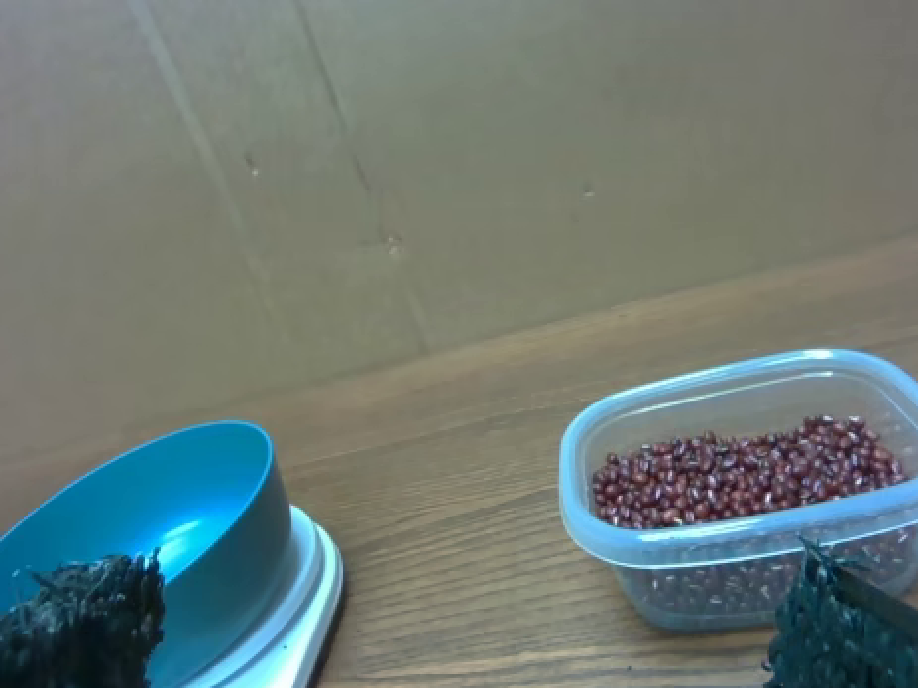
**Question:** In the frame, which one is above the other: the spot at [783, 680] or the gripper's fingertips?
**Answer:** The gripper's fingertips appear above the spot at [783, 680] in the frame.

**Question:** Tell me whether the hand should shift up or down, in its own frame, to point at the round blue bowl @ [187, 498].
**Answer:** In gripper coordinates, pointing straight at the round blue bowl @ [187, 498] requires the gripper to move down.

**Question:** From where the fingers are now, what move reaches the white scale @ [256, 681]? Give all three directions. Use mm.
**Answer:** I'd say 109 millimetres to the left, 203 millimetres down and 145 millimetres forward.

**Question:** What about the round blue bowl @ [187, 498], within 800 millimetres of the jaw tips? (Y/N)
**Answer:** Y

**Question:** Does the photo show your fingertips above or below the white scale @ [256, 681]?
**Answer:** In the photo, the fingertips are above the white scale @ [256, 681].

